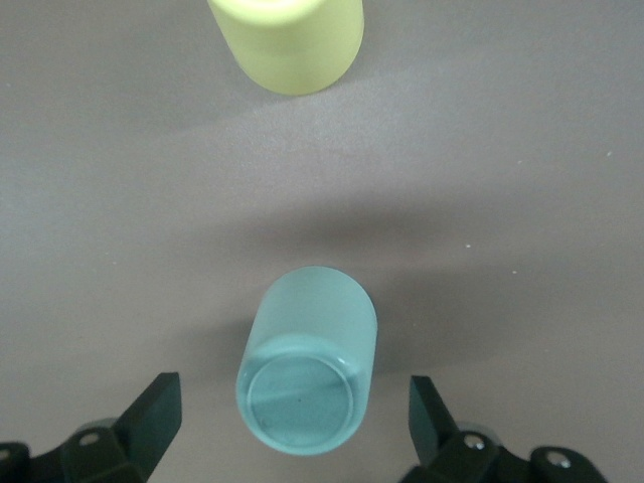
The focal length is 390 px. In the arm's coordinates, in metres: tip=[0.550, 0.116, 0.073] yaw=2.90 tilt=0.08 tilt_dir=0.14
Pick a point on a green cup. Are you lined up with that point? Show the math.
Green cup: pixel (307, 362)
Spot straight below the gripper: (298, 384)
Gap right in the picture: about 0.005 m
Gap up in the picture: about 0.014 m
Picture right, in the arm's axes = (cos(yaw), sin(yaw)) = (cos(2.90), sin(2.90)) = (-0.971, 0.239)
Picture up, in the arm's axes = (-sin(yaw), cos(yaw)) = (-0.239, -0.971)
Move = gap right * picture right + gap up * picture up = 0.005 * (-0.971, 0.239) + 0.014 * (-0.239, -0.971) = (-0.008, -0.012) m
New position = tip + move = (0.550, 0.116) + (-0.008, -0.012) = (0.542, 0.104) m
Length of the move = sqrt((-0.008)^2 + (-0.012)^2) = 0.014 m
Lined up (within 0.02 m)? 0.014 < 0.02, so yes
